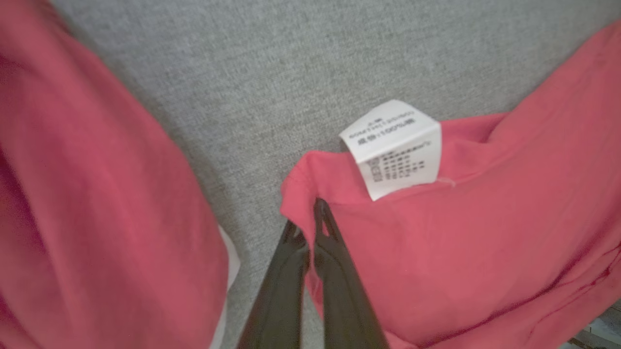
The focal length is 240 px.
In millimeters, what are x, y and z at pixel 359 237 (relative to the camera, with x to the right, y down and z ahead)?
(22, 23, 106)

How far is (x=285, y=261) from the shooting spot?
0.072 metres

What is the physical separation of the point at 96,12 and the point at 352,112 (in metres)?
0.094

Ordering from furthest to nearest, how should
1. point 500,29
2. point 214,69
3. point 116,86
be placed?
1. point 500,29
2. point 214,69
3. point 116,86

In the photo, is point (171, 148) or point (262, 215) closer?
point (171, 148)

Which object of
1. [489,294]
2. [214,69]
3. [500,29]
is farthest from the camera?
[489,294]

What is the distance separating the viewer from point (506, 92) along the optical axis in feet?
0.365

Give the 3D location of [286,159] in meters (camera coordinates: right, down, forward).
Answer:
(-0.009, -0.010, 0.093)

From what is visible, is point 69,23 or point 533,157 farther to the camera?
point 533,157

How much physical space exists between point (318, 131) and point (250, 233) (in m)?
0.049

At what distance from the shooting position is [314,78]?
0.297ft

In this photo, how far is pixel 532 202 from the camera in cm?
12.5

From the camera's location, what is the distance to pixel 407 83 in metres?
0.099

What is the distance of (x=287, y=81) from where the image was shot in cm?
8.9

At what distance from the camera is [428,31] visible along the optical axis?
9.8cm

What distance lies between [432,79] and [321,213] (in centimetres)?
7.6

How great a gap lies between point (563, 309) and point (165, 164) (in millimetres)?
238

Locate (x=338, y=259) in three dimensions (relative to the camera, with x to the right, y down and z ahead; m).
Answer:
(0.009, 0.023, 0.072)

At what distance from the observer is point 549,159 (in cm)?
12.3

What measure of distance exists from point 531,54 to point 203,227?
0.169 m

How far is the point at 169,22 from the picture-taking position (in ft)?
0.253

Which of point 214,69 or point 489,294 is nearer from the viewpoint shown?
point 214,69
